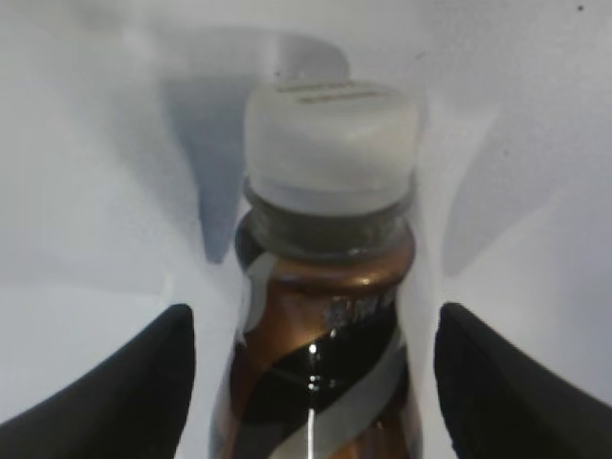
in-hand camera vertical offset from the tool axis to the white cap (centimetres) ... up by 5.6
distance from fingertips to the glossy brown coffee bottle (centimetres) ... 2.6
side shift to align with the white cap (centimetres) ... right by 0.2
